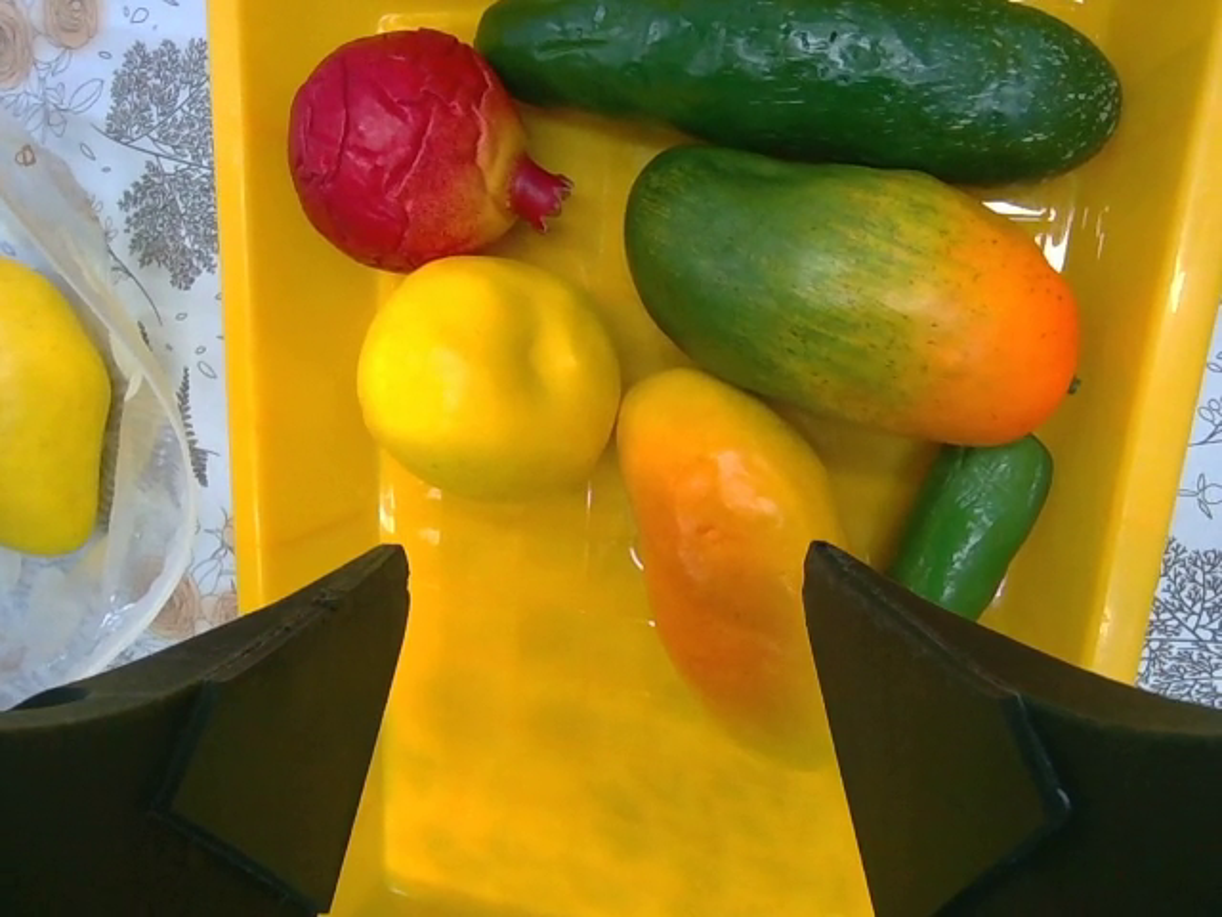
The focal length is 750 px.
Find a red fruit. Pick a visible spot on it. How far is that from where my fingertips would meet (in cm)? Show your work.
Where the fingertips would meet: pixel (604, 563), depth: about 14.9 cm
Red fruit: pixel (413, 170), depth: about 19.2 cm
Forward = object depth - fingertip depth = 19.2 - 14.9 = 4.3 cm
Right of the fingertips: about -5.0 cm
Down from the fingertips: about -9.5 cm
Total distance = sqrt(forward^2 + right^2 + down^2) = sqrt(4.3^2 + (-5.0)^2 + (-9.5)^2) = 11.6 cm
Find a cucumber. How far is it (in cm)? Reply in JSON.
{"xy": [982, 497], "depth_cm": 19.5}
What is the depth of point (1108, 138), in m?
0.177
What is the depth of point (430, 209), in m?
0.197
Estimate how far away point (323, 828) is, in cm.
10.7
